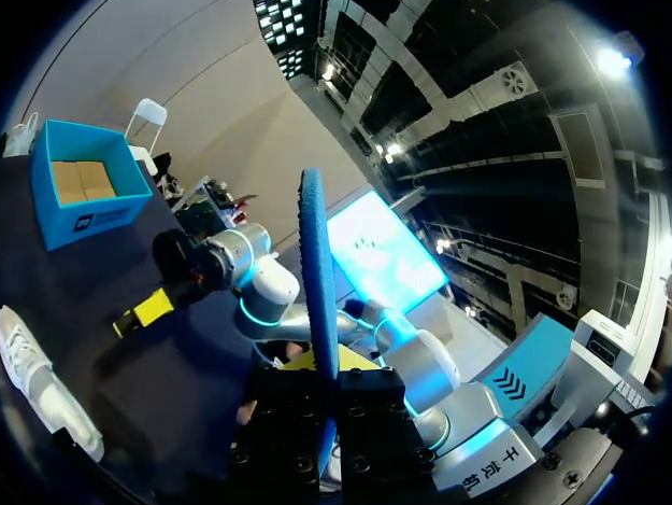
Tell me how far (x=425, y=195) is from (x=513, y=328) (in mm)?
4958

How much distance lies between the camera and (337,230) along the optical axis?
78.60 inches

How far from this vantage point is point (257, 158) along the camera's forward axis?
217.2cm

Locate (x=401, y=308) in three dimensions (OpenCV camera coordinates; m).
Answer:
(0.494, 0.419, 1.628)

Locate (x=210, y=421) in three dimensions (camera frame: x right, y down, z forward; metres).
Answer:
(-0.317, 0.422, 0.387)

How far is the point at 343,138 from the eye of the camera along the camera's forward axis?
6406 millimetres

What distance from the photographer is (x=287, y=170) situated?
219.4 cm

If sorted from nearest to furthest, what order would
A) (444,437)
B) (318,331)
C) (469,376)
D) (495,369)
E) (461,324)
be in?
(318,331), (444,437), (495,369), (469,376), (461,324)

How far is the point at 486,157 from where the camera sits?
344.5 centimetres

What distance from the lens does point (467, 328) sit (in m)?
2.520

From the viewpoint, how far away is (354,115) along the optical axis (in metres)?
5.913

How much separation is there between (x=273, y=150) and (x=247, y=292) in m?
2.144

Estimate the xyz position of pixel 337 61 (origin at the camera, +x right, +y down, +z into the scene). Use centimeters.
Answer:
(3.9, -507.1, 448.1)

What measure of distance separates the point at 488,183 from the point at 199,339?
5.161 metres

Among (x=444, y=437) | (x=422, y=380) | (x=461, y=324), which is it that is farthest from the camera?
(x=461, y=324)

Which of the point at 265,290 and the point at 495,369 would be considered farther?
the point at 495,369

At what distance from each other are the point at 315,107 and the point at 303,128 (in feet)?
16.573

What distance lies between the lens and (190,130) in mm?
1838

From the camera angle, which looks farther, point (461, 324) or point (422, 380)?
point (461, 324)

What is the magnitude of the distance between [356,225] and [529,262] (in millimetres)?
4601

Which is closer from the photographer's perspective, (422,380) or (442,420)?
(422,380)

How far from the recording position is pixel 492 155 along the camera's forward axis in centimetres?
326.4

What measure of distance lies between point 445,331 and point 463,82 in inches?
155.78
